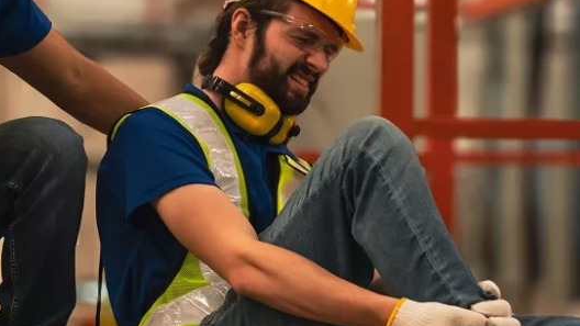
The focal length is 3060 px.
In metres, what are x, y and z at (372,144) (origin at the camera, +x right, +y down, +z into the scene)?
(0.14, -0.03, 5.14)

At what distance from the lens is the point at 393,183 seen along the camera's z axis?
16.7 ft

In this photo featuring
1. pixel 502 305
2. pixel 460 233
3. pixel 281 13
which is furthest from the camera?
pixel 460 233

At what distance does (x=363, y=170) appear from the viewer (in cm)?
514

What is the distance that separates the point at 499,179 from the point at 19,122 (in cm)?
1782

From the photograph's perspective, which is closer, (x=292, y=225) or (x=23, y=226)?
(x=292, y=225)

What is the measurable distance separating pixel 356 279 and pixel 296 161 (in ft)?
2.58

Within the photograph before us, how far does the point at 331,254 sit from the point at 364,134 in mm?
235

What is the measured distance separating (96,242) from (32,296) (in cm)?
1307

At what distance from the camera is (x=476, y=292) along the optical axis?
5.08 m

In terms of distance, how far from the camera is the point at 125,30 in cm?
2407

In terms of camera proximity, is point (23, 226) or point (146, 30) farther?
point (146, 30)

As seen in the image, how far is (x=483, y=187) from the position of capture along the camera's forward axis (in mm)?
23984

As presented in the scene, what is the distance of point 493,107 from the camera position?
77.1ft

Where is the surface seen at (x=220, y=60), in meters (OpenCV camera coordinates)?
(-0.14, -0.20, 6.11)

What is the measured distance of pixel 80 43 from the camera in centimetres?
2384

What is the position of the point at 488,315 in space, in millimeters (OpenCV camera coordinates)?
(325, 251, 5044)

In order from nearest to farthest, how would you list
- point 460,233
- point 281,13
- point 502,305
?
1. point 502,305
2. point 281,13
3. point 460,233

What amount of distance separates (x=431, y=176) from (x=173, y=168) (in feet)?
16.3

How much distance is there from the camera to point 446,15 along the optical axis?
10240mm

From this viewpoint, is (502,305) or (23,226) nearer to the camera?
(502,305)

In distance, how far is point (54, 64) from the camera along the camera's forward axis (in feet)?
22.0

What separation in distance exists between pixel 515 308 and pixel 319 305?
1327 centimetres
